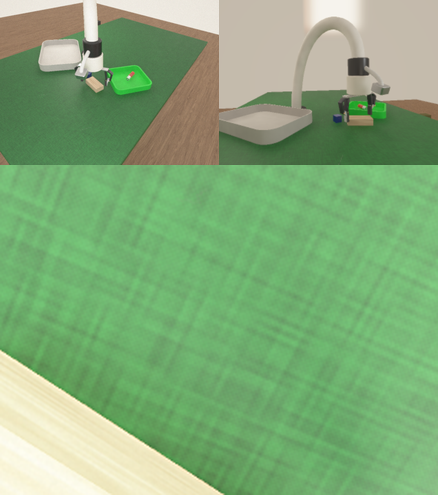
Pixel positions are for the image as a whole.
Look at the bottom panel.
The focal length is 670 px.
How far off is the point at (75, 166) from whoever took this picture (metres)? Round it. about 0.11 metres
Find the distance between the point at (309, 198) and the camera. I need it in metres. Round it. about 0.12 metres
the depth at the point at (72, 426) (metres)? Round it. about 0.12 metres
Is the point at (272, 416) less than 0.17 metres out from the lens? yes
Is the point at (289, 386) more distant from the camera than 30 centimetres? no
